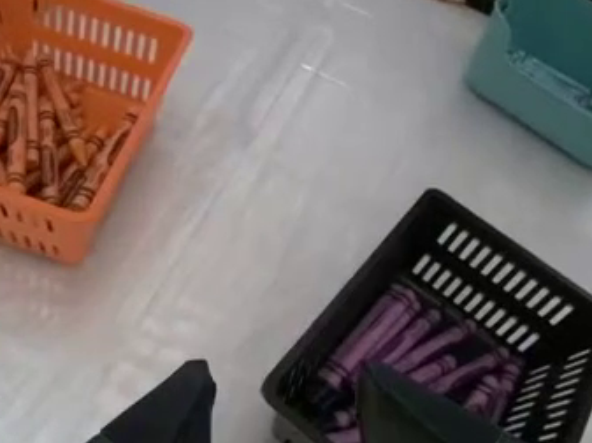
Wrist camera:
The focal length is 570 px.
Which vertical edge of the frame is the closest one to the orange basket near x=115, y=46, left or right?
left
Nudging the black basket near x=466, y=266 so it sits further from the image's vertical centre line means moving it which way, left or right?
right
